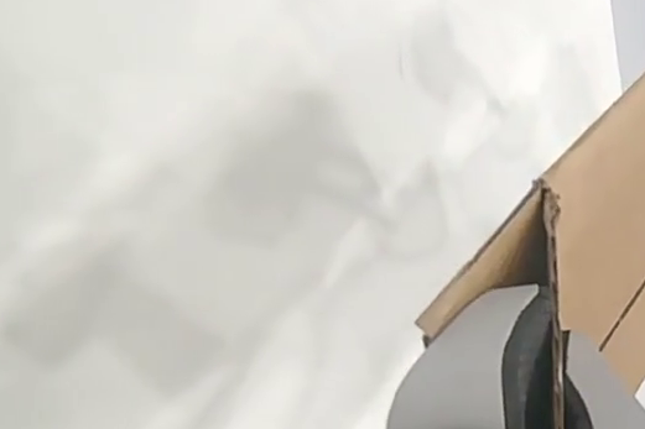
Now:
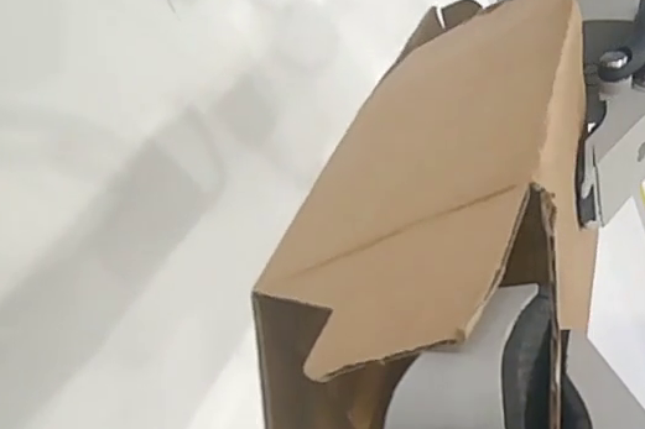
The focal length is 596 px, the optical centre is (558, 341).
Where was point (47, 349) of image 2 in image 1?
[243, 344]
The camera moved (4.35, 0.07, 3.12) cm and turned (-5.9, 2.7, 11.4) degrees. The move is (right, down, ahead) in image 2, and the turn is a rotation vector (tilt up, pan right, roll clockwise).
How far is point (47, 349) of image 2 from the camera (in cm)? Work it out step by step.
Same point in image 1: (243, 344)
Lens distortion: too large to triangulate
Estimated depth: about 20.8 cm
